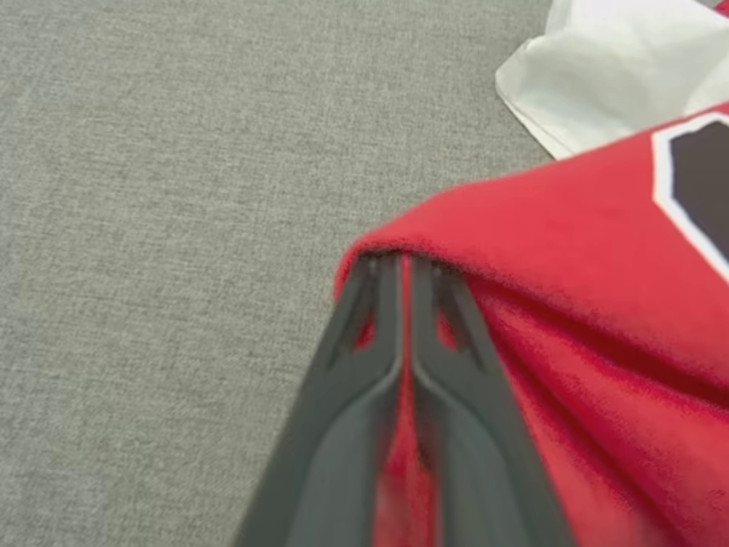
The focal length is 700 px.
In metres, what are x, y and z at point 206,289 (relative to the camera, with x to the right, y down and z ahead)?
(-0.044, 0.004, 0.196)

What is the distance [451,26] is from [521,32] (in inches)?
1.10

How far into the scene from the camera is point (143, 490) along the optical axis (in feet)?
0.553

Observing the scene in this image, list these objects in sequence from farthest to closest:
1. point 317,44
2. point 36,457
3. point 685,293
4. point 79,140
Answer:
point 317,44
point 79,140
point 36,457
point 685,293

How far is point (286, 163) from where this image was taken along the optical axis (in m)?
0.222

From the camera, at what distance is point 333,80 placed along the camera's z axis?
24.4 centimetres

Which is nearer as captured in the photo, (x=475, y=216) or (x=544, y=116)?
(x=475, y=216)

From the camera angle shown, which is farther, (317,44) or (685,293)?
(317,44)

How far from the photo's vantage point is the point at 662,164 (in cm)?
11.3

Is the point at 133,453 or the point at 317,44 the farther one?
the point at 317,44

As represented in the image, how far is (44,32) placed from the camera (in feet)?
0.819

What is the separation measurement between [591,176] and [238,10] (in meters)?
0.193

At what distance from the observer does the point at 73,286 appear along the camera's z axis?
0.639 feet

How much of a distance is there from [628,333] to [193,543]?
0.113 m

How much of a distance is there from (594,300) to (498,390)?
2.9 cm

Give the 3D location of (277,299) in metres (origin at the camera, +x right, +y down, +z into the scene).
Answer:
(-0.024, 0.007, 0.196)

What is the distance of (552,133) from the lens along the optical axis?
9.19 inches

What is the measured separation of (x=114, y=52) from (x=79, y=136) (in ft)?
0.137

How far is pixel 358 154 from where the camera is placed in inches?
8.88

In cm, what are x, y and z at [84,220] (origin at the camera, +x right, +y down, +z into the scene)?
(-8.2, -1.6, 20.6)

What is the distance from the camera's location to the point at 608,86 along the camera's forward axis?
214 mm

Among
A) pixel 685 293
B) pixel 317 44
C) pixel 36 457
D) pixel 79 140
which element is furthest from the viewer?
pixel 317 44
